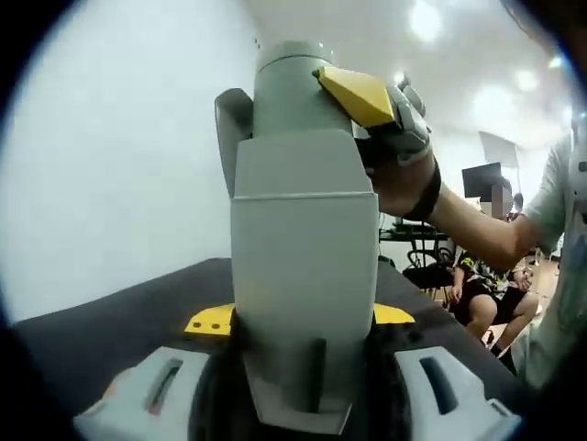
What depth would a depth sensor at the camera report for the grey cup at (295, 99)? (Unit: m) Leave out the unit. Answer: 0.088
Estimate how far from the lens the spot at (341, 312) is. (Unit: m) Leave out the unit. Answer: 0.079
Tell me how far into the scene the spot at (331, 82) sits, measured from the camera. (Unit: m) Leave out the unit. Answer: 0.073
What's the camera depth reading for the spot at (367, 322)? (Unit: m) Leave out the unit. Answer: 0.077
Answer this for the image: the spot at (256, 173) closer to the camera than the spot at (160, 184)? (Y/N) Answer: Y
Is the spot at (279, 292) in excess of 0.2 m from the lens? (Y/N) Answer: N
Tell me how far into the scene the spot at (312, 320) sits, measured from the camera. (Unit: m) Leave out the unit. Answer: 0.081
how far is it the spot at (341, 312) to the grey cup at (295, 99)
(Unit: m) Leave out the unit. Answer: 0.108
